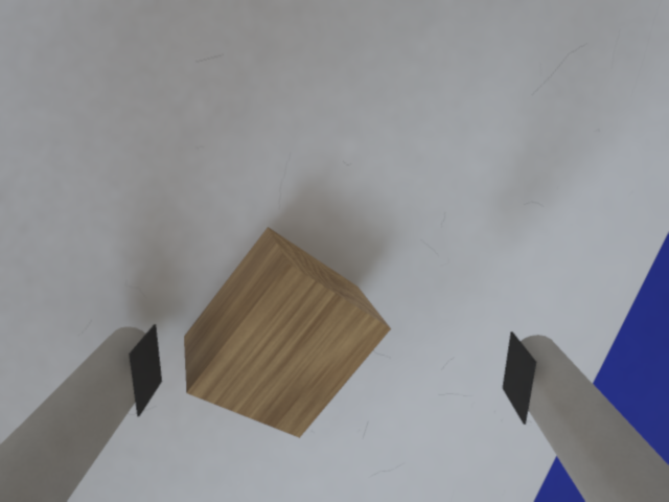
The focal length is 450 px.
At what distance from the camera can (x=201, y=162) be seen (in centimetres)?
13.6

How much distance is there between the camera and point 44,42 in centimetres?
11.3

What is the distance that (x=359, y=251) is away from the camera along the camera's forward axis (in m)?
0.166

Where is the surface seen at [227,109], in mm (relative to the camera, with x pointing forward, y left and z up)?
(133, 31, 41)

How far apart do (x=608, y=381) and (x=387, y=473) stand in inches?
55.82

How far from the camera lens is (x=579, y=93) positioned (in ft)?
0.556

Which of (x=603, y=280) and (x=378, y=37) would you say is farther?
(x=603, y=280)

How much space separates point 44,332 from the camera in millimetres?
141

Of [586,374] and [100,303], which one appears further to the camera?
[586,374]

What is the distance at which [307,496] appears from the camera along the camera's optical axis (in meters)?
0.208

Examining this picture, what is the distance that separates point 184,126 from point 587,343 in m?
0.215

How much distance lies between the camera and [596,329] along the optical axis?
228 mm

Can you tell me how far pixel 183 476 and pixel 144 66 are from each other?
0.498 feet

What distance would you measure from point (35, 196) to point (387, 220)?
10.9 cm

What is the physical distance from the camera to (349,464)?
0.209 metres

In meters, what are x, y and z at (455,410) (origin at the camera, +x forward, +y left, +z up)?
(0.218, -0.058, -0.076)

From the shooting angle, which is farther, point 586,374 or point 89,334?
point 586,374
